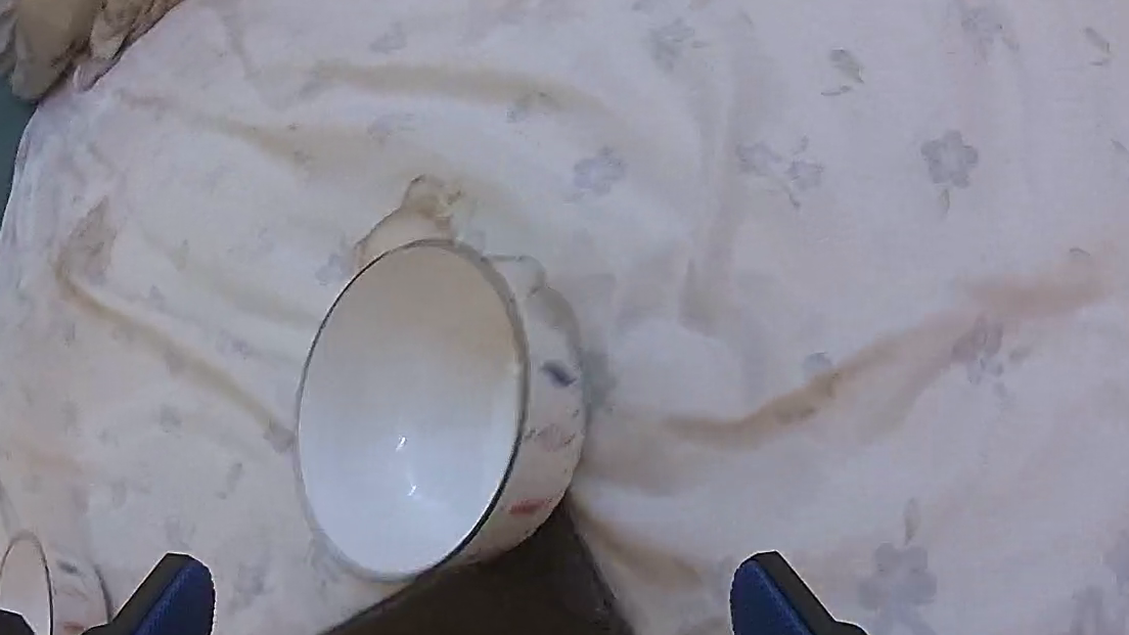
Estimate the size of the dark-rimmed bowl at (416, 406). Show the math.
Physical size ≈ 13.3 cm
Opposite edges: (334, 560), (534, 261)
Size in the image = √((534 − 334)² + (560 − 261)²) = 360 px
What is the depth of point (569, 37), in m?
0.262
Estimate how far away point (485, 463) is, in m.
0.240
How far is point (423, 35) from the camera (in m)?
0.309
